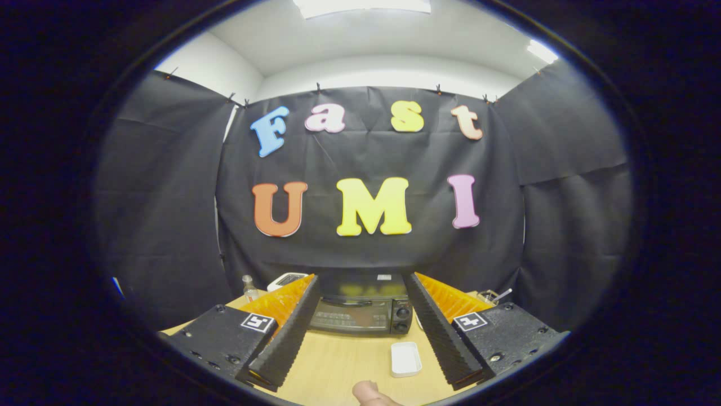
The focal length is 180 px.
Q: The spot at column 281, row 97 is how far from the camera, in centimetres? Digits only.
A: 91.2
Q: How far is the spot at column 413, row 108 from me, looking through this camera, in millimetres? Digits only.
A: 912
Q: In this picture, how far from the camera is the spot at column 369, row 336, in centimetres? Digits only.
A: 44.6
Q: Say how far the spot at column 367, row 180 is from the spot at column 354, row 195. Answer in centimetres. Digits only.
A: 10.4
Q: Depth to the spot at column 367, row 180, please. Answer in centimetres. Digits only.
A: 86.1
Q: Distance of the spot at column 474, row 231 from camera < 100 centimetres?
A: yep
